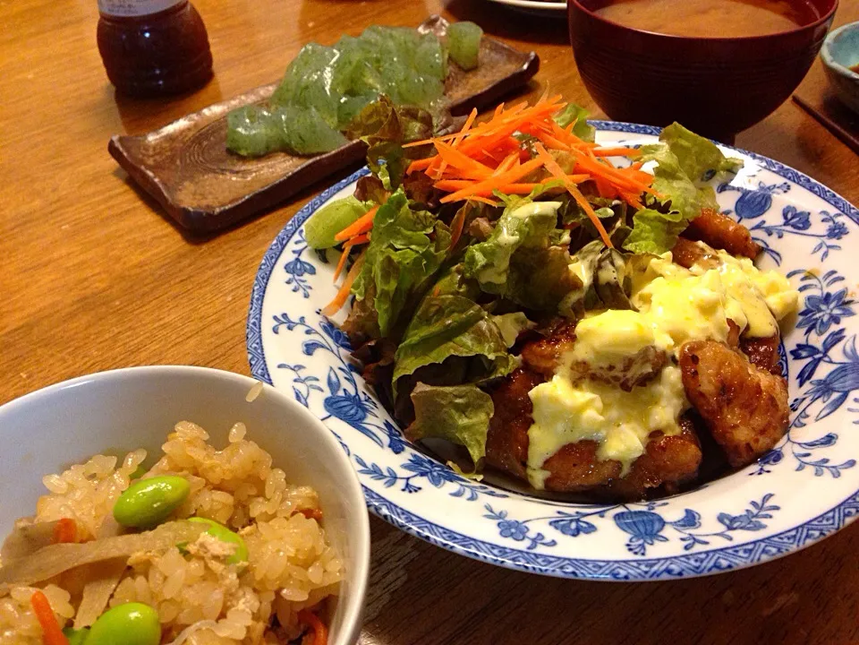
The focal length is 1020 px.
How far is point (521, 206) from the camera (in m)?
0.382
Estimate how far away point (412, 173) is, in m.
0.414
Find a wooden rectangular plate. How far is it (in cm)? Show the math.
Pixel: (276, 176)
Edges: (143, 187), (537, 65)
Size in the image = √((537 − 143)² + (187 − 65)²) = 412 px
Actual size ≈ 22.8 cm
Depth = focal length × actual size / size in the image = 1020 × 22.8 / 412 = 56.4 cm
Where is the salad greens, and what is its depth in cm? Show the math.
Pixel: (492, 255)
Edges: (349, 331), (718, 148)
Size in the image = √((718 − 349)² + (331 − 148)²) = 412 px
Actual size ≈ 15.8 cm
Depth = focal length × actual size / size in the image = 1020 × 15.8 / 412 = 39.1 cm
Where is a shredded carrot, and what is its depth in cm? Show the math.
Pixel: (514, 162)
Edges: (410, 144), (651, 176)
Size in the image = √((651 − 410)² + (176 − 144)²) = 243 px
Actual size ≈ 9.7 cm
Depth = focal length × actual size / size in the image = 1020 × 9.7 / 243 = 40.7 cm
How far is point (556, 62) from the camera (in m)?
0.669
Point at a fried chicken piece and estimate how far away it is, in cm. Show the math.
Pixel: (584, 452)
Edges: (489, 425), (693, 476)
Size in the image = √((693 − 489)² + (476 − 425)²) = 210 px
Actual size ≈ 7.4 cm
Depth = focal length × actual size / size in the image = 1020 × 7.4 / 210 = 35.9 cm
